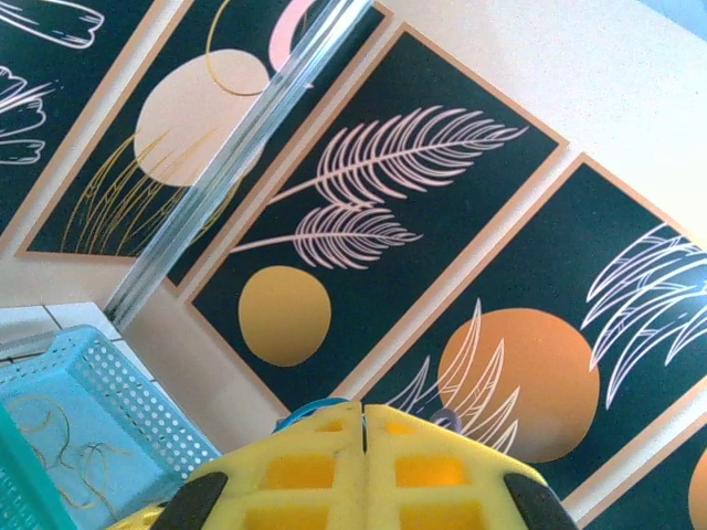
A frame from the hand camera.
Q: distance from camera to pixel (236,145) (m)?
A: 0.763 meters
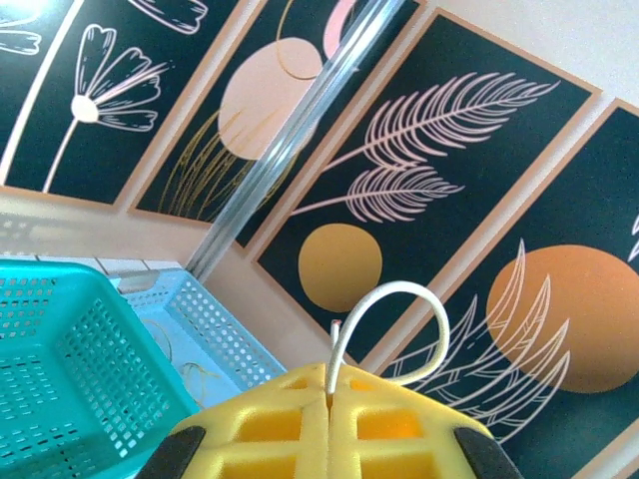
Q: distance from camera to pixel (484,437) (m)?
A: 0.062 meters
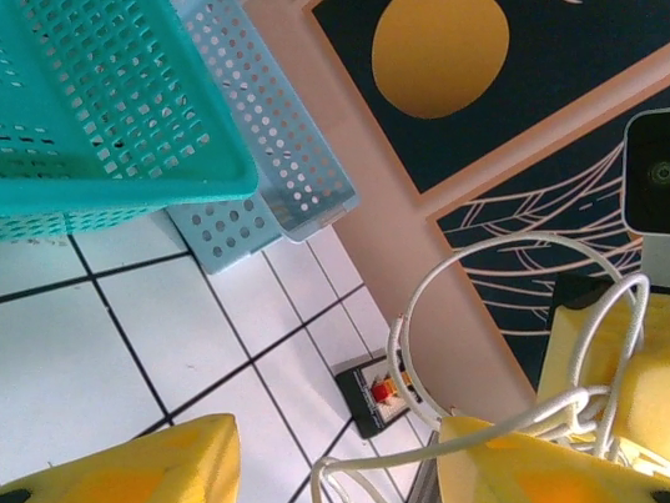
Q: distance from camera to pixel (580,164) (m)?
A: 0.613 meters
